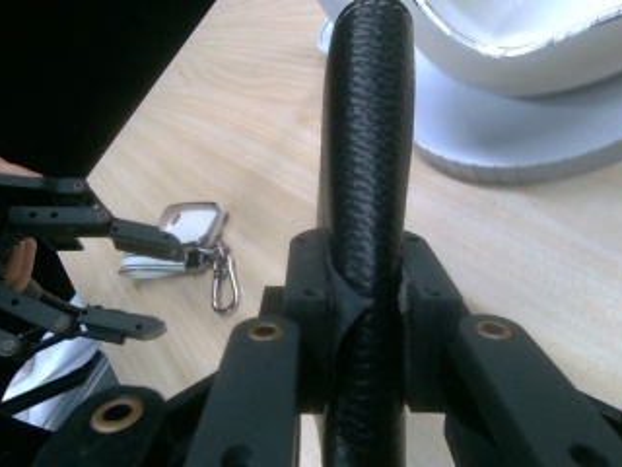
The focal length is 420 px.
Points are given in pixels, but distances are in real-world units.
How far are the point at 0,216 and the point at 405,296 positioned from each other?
0.229 meters

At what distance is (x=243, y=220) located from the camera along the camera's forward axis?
0.316m

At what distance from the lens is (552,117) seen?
0.200 meters

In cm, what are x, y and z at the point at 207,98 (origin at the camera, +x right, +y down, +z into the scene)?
(-10.6, -13.8, 43.1)

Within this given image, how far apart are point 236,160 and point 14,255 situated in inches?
6.91

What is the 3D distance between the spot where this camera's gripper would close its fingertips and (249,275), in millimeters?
184

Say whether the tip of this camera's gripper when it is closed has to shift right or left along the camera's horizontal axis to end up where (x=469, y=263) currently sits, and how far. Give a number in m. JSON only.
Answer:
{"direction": "right", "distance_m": 0.068}

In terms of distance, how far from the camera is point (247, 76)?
1.320 ft

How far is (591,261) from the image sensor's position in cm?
17.8

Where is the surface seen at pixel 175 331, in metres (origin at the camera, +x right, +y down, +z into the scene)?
(-0.097, 0.071, 0.306)

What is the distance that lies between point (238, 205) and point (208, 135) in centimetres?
10.7

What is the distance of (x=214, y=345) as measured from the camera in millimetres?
279

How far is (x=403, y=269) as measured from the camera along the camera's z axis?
0.294ft

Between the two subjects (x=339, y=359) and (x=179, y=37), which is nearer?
(x=339, y=359)

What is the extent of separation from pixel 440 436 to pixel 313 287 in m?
0.139

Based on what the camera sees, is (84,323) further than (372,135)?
Yes

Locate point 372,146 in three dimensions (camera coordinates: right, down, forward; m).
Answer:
(0.013, -0.018, 0.090)

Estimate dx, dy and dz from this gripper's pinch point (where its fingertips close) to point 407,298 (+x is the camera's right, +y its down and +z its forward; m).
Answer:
(0.009, 0.006, -0.029)

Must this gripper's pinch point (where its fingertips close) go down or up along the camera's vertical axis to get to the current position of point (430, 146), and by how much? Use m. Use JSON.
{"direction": "up", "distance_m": 0.054}

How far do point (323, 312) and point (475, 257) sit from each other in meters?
0.151

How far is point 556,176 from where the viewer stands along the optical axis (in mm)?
198

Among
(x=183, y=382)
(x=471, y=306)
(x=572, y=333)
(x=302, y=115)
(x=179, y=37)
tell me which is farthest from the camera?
(x=179, y=37)

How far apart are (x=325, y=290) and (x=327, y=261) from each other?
1.3cm

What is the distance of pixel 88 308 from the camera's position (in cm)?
20.9

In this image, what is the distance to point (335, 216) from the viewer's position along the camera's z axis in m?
0.092

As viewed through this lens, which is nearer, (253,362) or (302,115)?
(253,362)

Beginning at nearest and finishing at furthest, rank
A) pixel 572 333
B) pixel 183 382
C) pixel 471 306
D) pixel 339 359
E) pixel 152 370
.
pixel 339 359
pixel 572 333
pixel 471 306
pixel 183 382
pixel 152 370
